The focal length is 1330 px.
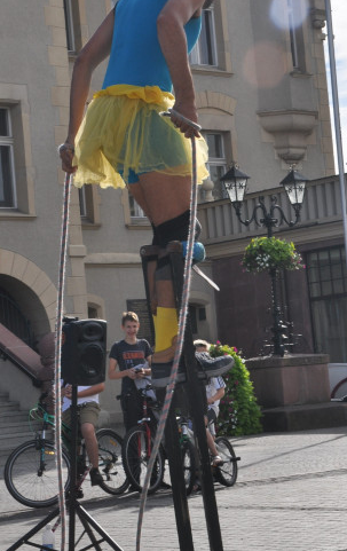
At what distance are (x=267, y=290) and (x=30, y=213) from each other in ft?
20.2

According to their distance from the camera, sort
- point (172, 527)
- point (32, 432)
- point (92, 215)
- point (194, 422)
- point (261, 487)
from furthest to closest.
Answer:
point (92, 215), point (32, 432), point (261, 487), point (172, 527), point (194, 422)

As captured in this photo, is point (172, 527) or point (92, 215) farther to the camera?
point (92, 215)

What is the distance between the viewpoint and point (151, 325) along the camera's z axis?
5907 millimetres

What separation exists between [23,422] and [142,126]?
17.0 m

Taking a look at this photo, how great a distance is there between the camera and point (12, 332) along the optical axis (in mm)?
25855

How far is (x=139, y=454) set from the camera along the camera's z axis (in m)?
14.2

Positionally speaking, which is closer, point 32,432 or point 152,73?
point 152,73

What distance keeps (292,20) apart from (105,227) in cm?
895

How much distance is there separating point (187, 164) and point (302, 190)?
19991 mm

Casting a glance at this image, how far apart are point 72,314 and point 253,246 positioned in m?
4.74

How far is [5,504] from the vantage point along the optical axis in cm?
1419

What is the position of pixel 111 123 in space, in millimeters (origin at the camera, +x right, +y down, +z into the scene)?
(-268, -661, 5769)

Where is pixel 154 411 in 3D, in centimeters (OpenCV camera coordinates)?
(-21, 145, 1424)

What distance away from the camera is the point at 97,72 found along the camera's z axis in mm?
30639

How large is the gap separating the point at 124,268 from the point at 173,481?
25.7 meters

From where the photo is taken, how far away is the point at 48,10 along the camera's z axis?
92.3ft

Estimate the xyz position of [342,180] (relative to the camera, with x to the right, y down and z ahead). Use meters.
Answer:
(3.23, -1.81, 25.40)

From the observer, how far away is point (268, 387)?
24.3m

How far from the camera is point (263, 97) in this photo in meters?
35.2

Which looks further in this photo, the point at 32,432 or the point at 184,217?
the point at 32,432

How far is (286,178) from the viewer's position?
2529 centimetres

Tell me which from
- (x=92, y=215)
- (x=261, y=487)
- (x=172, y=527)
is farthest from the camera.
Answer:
(x=92, y=215)
